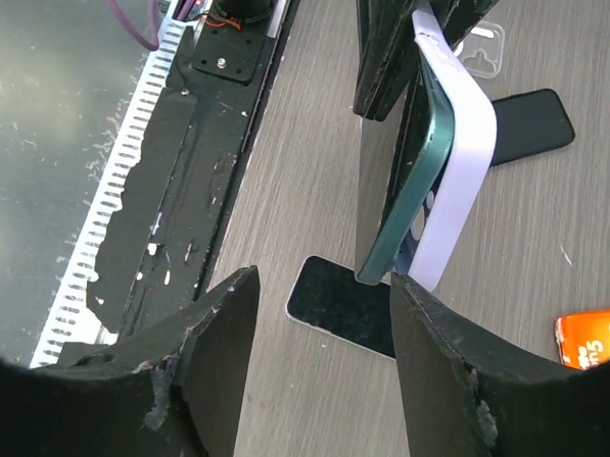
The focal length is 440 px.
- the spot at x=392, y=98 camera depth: 218 millimetres
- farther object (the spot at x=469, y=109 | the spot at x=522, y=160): the spot at x=522, y=160
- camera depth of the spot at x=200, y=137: 489 millimetres
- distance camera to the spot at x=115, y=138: 482 millimetres
